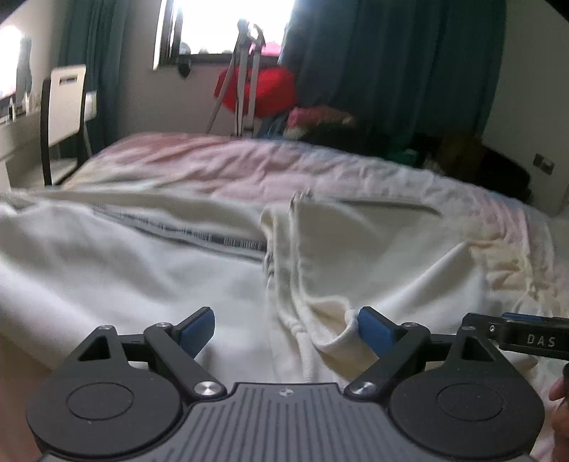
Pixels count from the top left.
**Question:** Depth estimate for the point at (257, 274), please.
Options: 12.0 centimetres | 26.2 centimetres
**Answer:** 26.2 centimetres

**Question:** How far away from the viewer does the point at (340, 180) sit?
Options: 51.5 centimetres | 28.9 centimetres
**Answer:** 51.5 centimetres

**Question:** Give the 3D distance separating the point at (426, 79) and the point at (257, 274).
Options: 314.1 centimetres | 191.1 centimetres | 116.2 centimetres
**Answer:** 191.1 centimetres

**Question:** What's the camera's distance to the point at (429, 75)?
Options: 64.6 centimetres | 284.3 centimetres | 135.5 centimetres
**Answer:** 135.5 centimetres

**Question:** From the point at (340, 180), how far is the point at (478, 159)?
Options: 152.9 centimetres | 85.6 centimetres
**Answer:** 152.9 centimetres

**Question:** Give me the range from the camera to the point at (478, 159).
Options: 136.5 centimetres | 68.7 centimetres
**Answer:** 136.5 centimetres

**Question:** Report the depth value at the point at (426, 79).
Options: 278.0 centimetres | 136.9 centimetres | 195.1 centimetres | 96.0 centimetres
**Answer:** 136.9 centimetres

**Question:** The point at (338, 124) nearer to the lens than the point at (220, 238)?
Options: No | Yes
**Answer:** No

